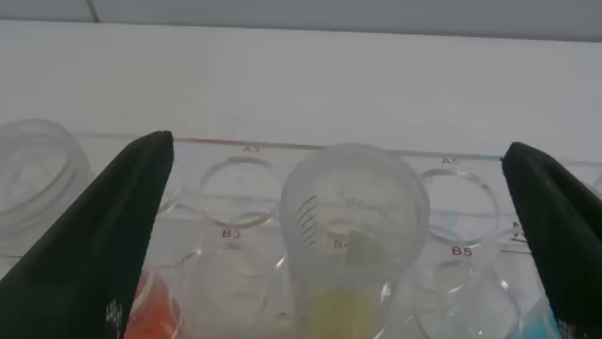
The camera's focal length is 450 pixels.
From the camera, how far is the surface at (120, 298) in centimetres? 8.7
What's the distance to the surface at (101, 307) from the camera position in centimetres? 7.9
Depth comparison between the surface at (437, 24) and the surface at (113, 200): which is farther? surface at (437, 24)
